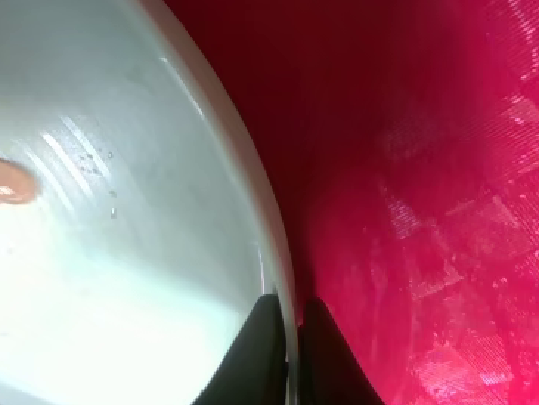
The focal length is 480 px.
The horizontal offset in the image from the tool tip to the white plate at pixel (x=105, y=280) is 5 centimetres to the left.
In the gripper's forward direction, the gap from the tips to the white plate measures 2 centimetres.
